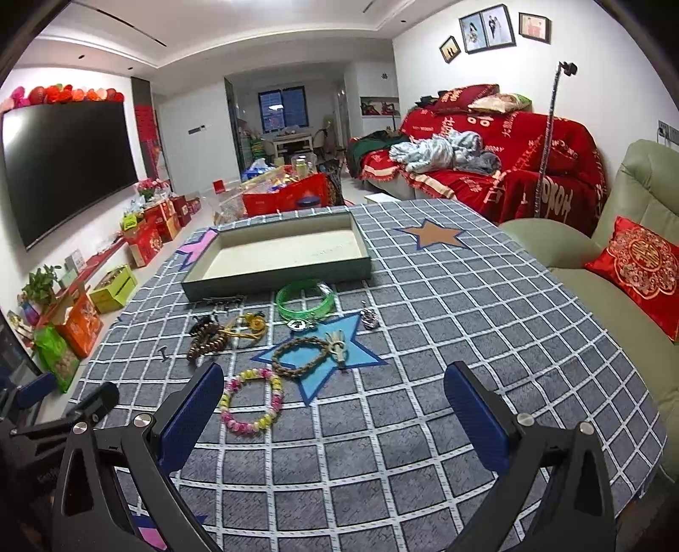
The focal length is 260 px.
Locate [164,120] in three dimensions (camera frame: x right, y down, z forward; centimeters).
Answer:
(-313.5, -316.3, 332.6)

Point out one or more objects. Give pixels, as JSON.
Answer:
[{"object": "pastel bead bracelet", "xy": [251, 401]}, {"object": "braided bracelet", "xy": [304, 356]}]

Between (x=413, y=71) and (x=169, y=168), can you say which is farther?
(x=169, y=168)

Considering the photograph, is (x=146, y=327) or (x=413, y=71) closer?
(x=146, y=327)

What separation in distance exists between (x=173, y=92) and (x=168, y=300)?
17.343ft

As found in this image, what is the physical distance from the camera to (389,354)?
255 mm

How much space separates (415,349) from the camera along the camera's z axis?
0.255 metres

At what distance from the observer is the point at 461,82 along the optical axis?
66.72 inches

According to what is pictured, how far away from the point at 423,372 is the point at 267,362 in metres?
0.158

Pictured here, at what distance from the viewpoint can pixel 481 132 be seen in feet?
4.828

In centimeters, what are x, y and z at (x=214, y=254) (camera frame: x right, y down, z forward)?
(-23.9, -7.3, 49.0)

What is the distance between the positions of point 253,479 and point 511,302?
35.4 centimetres

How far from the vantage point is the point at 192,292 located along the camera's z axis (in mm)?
362

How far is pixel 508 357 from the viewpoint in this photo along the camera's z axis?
0.734 feet

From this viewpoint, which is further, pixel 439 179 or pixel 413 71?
pixel 413 71

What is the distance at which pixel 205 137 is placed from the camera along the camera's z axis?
3.791 metres

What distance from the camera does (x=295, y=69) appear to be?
3920mm

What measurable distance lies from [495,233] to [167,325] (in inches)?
24.60
